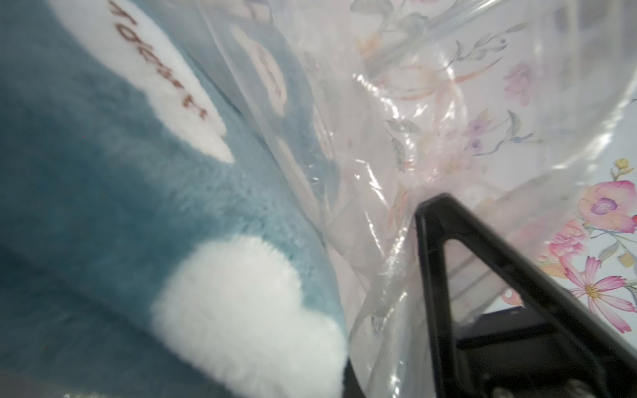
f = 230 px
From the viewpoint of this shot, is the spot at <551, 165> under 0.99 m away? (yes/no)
yes
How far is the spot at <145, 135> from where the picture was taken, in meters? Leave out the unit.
0.063
